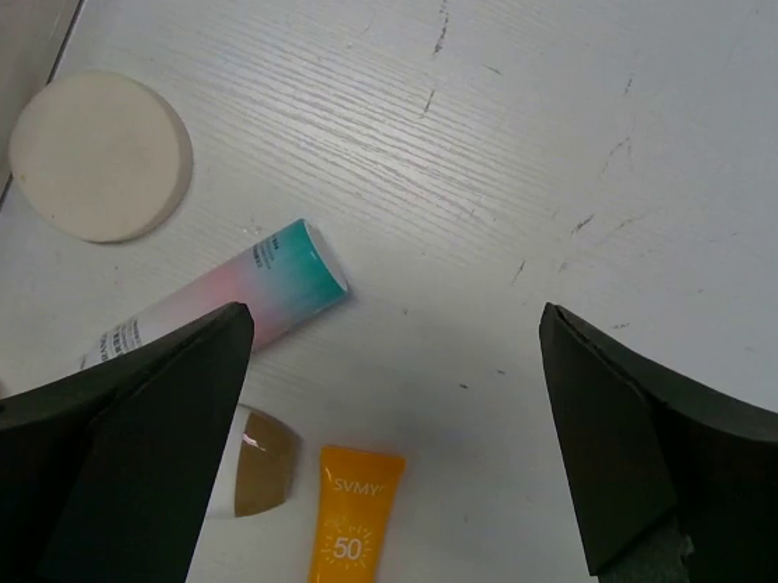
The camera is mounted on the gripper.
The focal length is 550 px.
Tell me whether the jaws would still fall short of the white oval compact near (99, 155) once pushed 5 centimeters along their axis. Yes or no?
yes

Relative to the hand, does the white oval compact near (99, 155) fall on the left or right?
The answer is left.

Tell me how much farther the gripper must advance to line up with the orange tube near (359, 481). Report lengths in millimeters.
8 millimeters forward.

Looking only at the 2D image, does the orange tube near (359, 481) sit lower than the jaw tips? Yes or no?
Yes.

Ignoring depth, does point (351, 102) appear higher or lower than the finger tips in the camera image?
In the camera image, point (351, 102) appears higher than the finger tips.

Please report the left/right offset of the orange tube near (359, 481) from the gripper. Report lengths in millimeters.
Should be 25 millimeters to the left.

